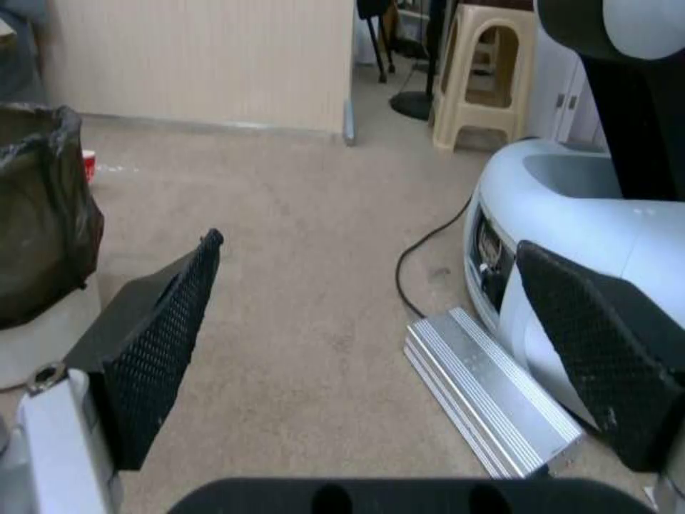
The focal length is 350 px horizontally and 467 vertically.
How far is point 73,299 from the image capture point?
522 mm

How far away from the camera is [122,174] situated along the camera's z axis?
3.452 ft

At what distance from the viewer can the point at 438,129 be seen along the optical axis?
57.45 inches

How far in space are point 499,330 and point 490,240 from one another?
0.123m

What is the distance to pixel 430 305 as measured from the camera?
2.333 feet

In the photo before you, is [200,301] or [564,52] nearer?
[200,301]

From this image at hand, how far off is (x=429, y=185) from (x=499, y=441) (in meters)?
0.818

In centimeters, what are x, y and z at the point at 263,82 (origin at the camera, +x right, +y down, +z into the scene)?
(-32.7, -52.6, 140.5)

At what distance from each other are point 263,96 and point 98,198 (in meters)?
0.697

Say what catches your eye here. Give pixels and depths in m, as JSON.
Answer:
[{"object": "trash can", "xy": [39, 214], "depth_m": 0.451}]

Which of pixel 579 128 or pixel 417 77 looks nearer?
pixel 579 128

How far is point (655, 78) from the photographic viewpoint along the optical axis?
1.497 ft

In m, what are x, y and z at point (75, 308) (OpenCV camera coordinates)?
(-0.412, 0.059, 0.531)

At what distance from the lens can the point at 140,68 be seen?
135.8 cm

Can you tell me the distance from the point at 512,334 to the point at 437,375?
0.420 feet

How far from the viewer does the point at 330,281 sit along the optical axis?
75.1 cm

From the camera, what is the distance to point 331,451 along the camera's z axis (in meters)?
0.468

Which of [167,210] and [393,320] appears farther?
[167,210]
